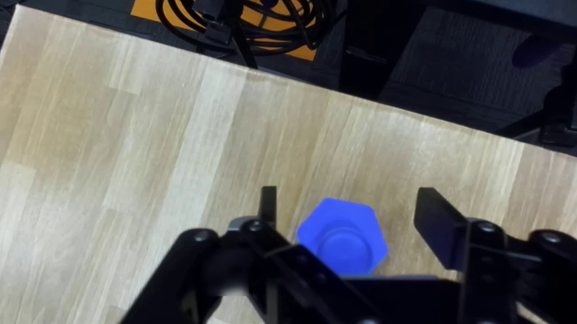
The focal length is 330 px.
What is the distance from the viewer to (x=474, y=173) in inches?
7.56

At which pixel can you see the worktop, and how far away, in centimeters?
[148, 135], 21.9 centimeters

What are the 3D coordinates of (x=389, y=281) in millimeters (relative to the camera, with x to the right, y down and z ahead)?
(29, 34, 96)

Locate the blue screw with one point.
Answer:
(344, 236)

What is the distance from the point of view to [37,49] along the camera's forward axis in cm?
23.6

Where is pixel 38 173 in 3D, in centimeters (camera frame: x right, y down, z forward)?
(-17.2, 0.7, 22.8)

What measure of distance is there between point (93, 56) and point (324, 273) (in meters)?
0.23

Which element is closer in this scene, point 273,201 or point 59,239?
point 273,201

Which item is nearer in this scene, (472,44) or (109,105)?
(109,105)

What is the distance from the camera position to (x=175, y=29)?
1.197 feet

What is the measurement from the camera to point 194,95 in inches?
8.55

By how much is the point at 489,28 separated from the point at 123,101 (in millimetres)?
1174

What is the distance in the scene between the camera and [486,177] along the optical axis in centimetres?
19.1

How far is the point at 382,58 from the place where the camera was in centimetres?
48.5

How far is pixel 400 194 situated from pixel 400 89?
949 millimetres

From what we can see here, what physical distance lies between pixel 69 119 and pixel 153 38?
3.331ft

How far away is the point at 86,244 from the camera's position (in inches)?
8.65

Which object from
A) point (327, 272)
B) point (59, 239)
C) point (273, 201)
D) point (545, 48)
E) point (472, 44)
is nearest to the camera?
point (327, 272)

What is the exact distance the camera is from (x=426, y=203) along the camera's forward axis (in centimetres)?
15.3
